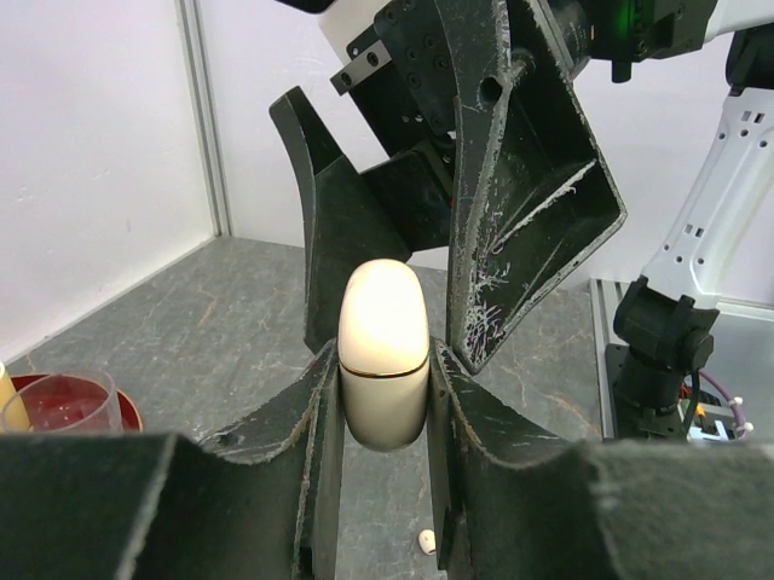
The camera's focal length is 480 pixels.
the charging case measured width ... 2.3 cm
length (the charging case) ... 5.0 cm
